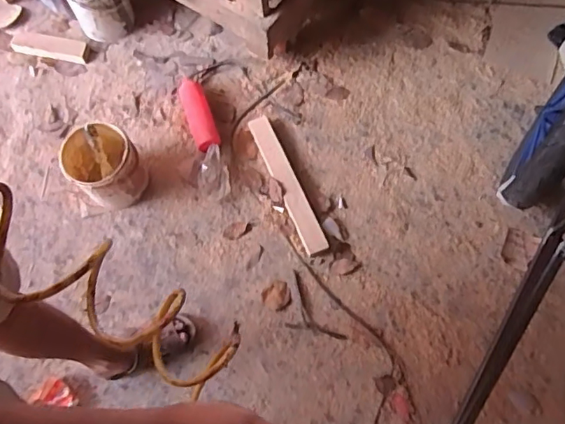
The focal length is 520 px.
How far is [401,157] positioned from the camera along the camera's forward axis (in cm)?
155.3

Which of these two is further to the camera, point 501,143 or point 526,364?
point 501,143

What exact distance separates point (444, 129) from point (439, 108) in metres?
0.075

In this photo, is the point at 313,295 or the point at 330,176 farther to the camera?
the point at 330,176

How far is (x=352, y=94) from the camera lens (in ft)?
5.351

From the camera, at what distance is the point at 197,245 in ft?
4.817

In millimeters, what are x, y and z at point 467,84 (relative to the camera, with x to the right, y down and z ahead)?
(585, -403, 1640)

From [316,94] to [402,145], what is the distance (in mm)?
314

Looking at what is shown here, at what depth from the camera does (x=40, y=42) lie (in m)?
1.736

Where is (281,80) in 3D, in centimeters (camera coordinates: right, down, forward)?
(-0.3, -41.7, 165.1)

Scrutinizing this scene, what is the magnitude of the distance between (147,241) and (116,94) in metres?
0.488

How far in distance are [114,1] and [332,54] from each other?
697 mm

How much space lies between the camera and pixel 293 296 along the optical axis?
139.3cm

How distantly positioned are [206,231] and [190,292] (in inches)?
7.01

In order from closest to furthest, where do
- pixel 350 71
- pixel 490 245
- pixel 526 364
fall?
1. pixel 526 364
2. pixel 490 245
3. pixel 350 71

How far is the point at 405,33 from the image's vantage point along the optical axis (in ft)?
5.577

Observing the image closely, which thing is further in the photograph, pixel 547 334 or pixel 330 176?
pixel 330 176

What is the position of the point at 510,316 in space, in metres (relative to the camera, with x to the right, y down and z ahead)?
(0.488, 0.223, 1.108)

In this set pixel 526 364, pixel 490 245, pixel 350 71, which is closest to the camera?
pixel 526 364

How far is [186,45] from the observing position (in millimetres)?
1728

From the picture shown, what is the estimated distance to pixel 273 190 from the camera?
4.866ft

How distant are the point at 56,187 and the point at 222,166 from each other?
49.8 centimetres

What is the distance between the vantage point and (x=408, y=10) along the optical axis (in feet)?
5.634
